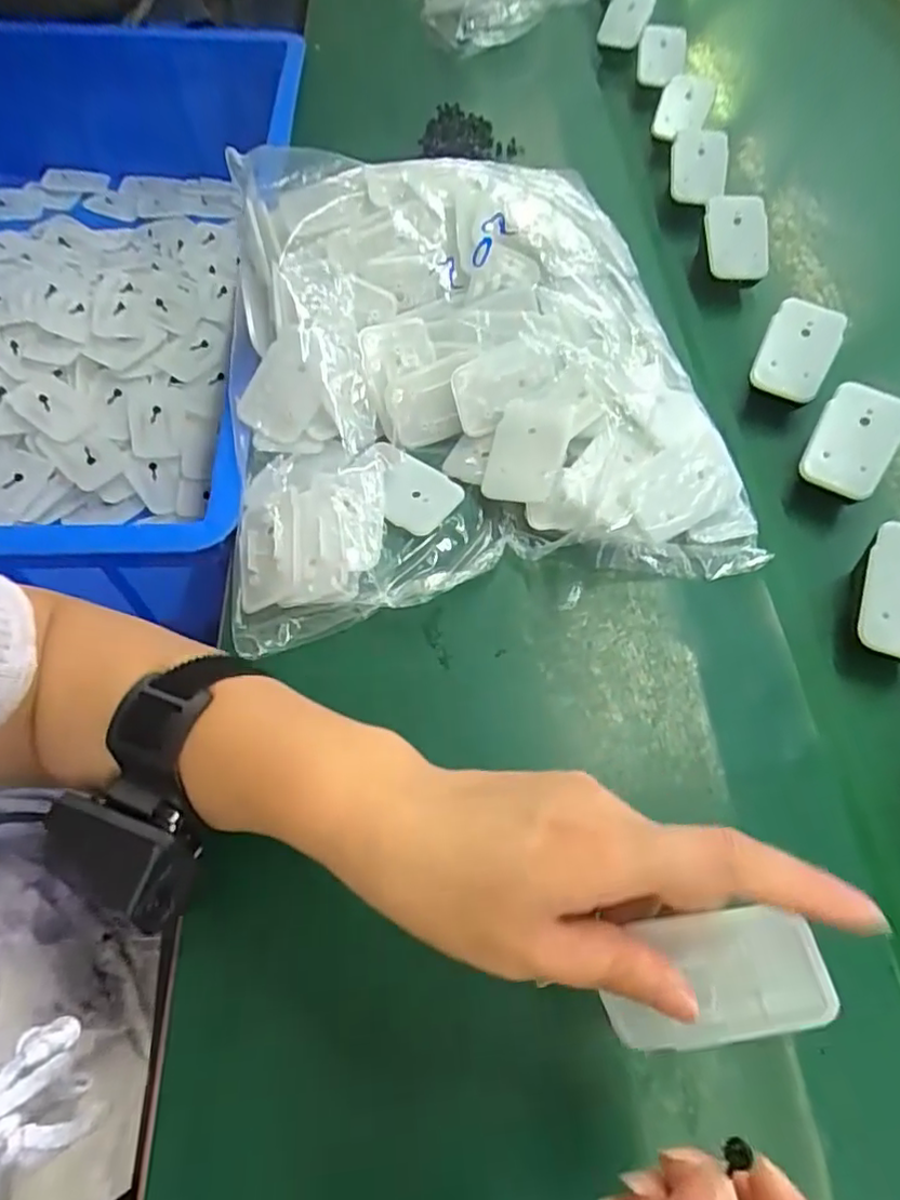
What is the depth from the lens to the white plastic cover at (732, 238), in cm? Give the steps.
Edges: (736, 195), (736, 282)
Real size across the view ~ 6.3 cm
Apparent size = 282 - 195 = 87 px
Focal length ~ 650 px
Distance = focal length * real size / apparent size = 650 * 6.3 / 87 = 47.1 cm
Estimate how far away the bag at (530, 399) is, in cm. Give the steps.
Edges: (236, 552), (768, 555)
Real size across the view ~ 32.0 cm
Apparent size = sqrt((768 - 236)**2 + (555 - 552)**2) = 532 px
Distance = focal length * real size / apparent size = 650 * 32.0 / 532 = 39.1 cm
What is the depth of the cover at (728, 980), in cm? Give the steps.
Edges: (599, 998), (822, 957)
Real size across the view ~ 7.2 cm
Apparent size = sqrt((822 - 599)**2 + (998 - 957)**2) = 227 px
Distance = focal length * real size / apparent size = 650 * 7.2 / 227 = 20.6 cm
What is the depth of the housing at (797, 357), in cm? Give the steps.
Edges: (816, 304), (777, 397)
Real size across the view ~ 6.4 cm
Apparent size = sqrt((816 - 777)**2 + (397 - 304)**2) = 101 px
Distance = focal length * real size / apparent size = 650 * 6.4 / 101 = 41.2 cm
